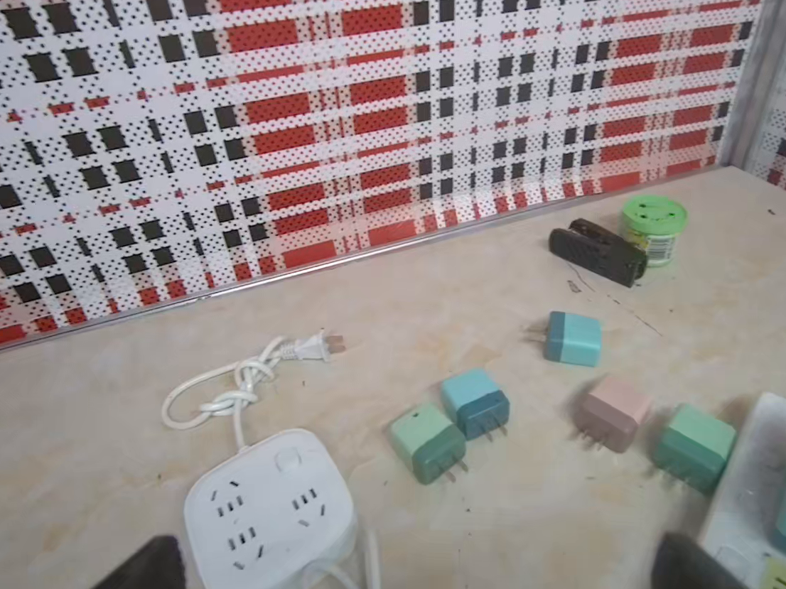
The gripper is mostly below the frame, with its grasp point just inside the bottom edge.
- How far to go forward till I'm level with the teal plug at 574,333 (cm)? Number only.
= 30.3
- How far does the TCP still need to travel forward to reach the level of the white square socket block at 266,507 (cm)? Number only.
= 16.1
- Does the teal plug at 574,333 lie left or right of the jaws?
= right
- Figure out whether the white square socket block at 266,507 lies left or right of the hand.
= left
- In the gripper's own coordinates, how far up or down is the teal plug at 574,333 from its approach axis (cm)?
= 13.5 down
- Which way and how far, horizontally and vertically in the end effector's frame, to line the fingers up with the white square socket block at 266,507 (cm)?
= 9.6 left; 17.1 down
